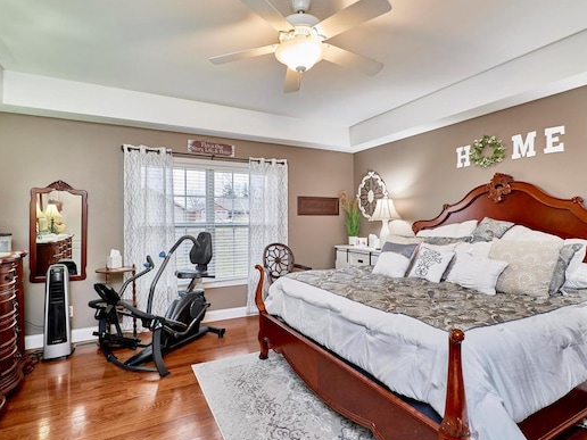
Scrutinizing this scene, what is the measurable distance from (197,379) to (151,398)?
0.39m

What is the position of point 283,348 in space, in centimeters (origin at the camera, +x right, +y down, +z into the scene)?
(-8, 108, 275)

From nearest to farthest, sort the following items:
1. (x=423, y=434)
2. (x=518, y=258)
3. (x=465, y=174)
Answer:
(x=423, y=434), (x=518, y=258), (x=465, y=174)

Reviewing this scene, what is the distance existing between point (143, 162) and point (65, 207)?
972mm

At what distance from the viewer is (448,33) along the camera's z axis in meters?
2.56

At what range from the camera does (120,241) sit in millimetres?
3834

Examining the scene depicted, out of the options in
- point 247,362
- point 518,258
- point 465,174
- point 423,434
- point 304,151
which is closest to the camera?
point 423,434

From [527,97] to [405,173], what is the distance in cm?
166

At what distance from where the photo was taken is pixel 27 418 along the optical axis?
218 cm

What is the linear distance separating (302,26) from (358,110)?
236 centimetres

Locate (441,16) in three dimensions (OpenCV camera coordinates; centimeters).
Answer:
(105, -144, 234)

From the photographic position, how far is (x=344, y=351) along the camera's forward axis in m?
2.01

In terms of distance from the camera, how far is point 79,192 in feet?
11.8

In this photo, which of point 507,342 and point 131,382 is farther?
point 131,382

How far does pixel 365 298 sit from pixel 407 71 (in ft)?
7.50

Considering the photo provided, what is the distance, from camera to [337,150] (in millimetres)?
5259

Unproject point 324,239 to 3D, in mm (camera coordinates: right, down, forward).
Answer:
(495, 310, 5241)

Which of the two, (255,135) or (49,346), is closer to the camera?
(49,346)

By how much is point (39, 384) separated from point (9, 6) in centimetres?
285

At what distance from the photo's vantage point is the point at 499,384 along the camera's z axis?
1432 mm

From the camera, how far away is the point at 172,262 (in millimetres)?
4034

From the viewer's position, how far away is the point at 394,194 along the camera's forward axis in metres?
4.70

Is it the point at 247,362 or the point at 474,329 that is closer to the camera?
the point at 474,329
